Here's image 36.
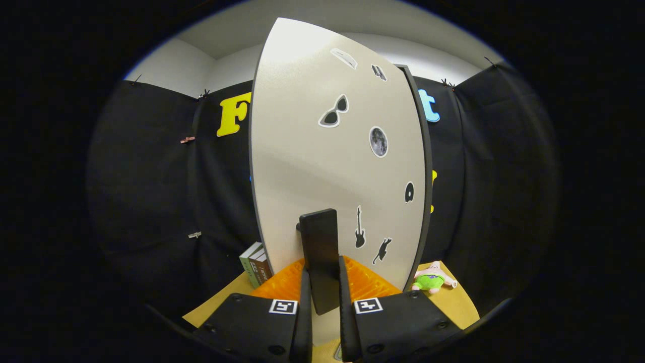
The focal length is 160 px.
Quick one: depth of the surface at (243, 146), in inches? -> 34.1
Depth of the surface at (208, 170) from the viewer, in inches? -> 33.1
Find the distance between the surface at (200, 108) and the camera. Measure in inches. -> 32.6
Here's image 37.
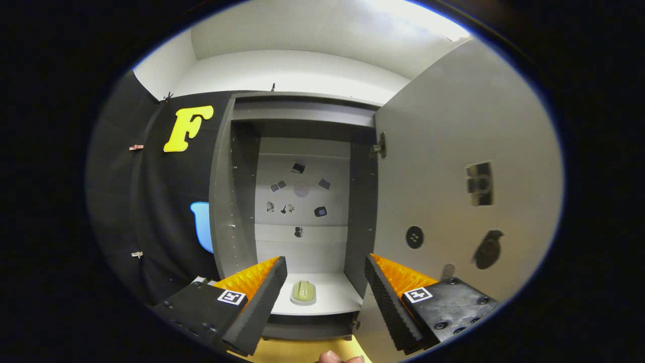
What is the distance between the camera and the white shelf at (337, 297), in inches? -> 15.8
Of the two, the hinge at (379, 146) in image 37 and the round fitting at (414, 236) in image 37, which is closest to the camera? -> round fitting
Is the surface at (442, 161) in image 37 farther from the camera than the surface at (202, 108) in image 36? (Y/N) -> N
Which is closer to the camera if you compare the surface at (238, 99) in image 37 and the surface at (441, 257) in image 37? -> surface at (441, 257) in image 37
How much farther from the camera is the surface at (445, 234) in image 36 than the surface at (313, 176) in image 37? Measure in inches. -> 14.4
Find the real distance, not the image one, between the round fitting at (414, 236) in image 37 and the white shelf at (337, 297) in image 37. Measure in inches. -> 14.4
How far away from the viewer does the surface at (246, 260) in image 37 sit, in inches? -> 16.5
